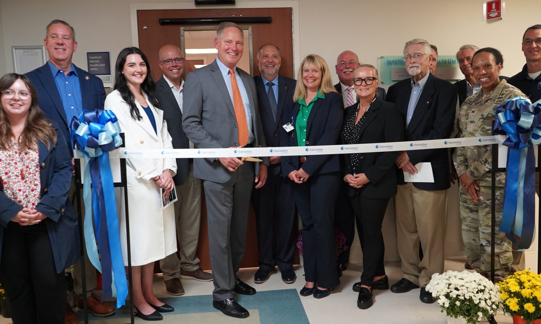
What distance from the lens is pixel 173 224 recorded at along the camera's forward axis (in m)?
3.17

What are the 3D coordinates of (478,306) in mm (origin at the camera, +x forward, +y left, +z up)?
(2502, -1252, -874)

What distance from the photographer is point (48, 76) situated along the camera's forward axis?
116 inches

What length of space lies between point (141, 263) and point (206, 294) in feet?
2.61

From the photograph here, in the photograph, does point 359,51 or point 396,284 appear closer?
point 396,284

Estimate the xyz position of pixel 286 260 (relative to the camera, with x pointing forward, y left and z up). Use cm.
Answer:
(380, -14, -91)

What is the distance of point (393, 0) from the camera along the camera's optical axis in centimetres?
416

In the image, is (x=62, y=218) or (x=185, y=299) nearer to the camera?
(x=62, y=218)

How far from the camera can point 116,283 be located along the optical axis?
9.03ft

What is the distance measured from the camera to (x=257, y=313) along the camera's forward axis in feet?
10.1

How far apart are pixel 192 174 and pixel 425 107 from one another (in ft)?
6.67

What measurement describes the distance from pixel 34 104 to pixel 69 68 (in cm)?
68

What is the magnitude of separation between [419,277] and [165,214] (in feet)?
6.99

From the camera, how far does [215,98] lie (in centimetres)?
307

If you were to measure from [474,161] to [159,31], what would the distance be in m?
3.00

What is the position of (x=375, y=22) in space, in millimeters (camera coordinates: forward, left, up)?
(4148, -1054, 1403)

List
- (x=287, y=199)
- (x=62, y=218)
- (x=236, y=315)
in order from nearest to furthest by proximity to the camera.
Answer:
(x=62, y=218) → (x=236, y=315) → (x=287, y=199)

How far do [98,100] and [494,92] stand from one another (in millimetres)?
2965

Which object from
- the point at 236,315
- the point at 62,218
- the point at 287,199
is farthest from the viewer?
the point at 287,199

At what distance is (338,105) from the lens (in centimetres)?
325

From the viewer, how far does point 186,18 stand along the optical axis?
3918 millimetres

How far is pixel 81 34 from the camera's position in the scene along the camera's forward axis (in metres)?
3.86

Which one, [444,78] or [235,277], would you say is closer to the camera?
[235,277]
